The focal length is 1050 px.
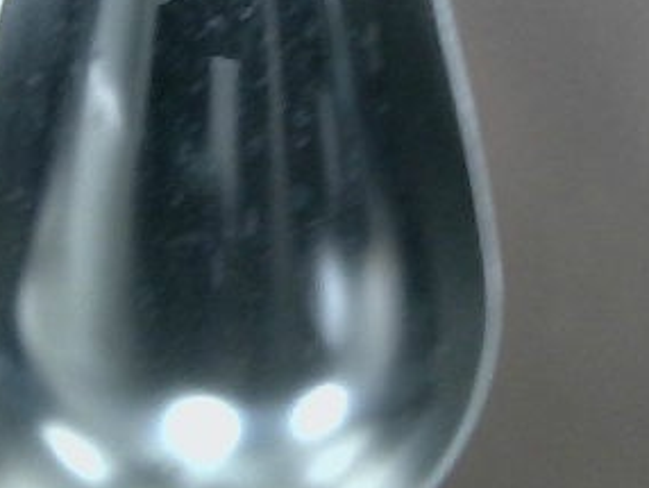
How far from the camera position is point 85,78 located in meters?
0.200

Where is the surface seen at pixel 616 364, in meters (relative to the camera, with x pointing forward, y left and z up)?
(0.226, -0.062, -0.026)

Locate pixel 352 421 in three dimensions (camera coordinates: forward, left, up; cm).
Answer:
(20.5, -0.5, -3.4)

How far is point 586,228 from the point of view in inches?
8.83

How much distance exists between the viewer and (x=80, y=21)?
0.657 ft

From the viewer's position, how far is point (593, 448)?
22.6cm

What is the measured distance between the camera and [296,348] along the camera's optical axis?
0.203 meters

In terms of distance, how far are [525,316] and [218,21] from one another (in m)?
0.089

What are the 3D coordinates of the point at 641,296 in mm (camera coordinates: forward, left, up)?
(225, -67, -11)

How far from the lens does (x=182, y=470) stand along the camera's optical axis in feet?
0.661

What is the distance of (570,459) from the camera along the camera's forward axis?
226mm

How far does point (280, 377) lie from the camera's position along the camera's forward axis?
203 mm

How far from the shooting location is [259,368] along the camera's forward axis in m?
0.203
